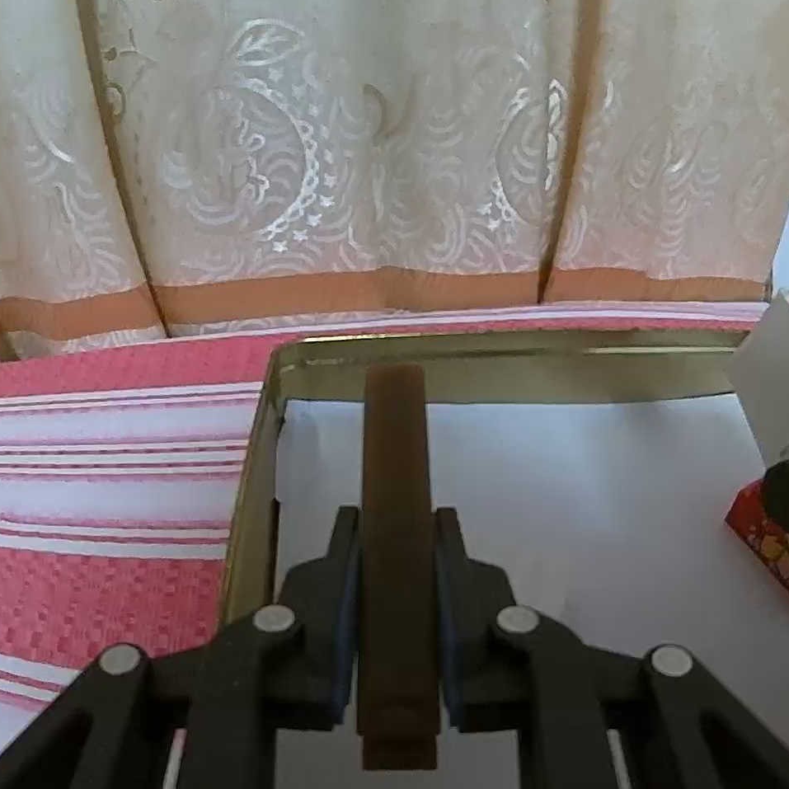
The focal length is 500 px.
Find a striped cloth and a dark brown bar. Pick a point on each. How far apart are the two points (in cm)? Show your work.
Striped cloth: pixel (65, 491), depth ≈ 20.5 cm
Dark brown bar: pixel (393, 491), depth ≈ 11.1 cm
Gap in the image plane ≈ 16.3 cm
Depth gap = 20.5 - 11.1 = 9.4 cm
Distance = √(gap in the image plane² + depth gap²) = √(16.3² + 9.4²) = 18.8 cm
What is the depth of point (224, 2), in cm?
19.9
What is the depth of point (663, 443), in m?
0.226
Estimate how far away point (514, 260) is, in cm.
33.6
